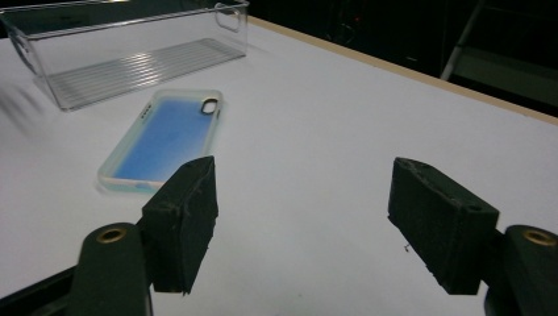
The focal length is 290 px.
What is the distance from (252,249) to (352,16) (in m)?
1.945

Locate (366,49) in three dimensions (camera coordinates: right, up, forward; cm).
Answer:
(58.1, 71.4, 188.2)

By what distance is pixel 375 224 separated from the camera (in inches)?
8.11

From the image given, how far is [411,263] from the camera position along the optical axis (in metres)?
0.183

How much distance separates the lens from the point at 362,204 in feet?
0.718

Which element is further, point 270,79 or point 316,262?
point 270,79

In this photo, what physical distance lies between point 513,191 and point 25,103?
0.470 m

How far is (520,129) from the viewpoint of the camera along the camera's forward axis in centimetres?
32.4

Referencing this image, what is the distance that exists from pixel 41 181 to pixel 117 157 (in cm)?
5.3

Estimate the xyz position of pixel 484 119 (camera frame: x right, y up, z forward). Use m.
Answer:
(0.245, 0.045, 0.336)

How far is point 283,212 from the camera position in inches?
8.19

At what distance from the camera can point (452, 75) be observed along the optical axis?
4.971 feet

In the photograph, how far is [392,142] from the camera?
0.285 metres

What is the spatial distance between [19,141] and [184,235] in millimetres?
269

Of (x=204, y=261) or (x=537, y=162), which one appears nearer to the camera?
(x=204, y=261)

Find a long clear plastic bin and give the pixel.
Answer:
(132, 45)

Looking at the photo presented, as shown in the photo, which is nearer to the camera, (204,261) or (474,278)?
(474,278)

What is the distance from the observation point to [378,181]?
24.1cm
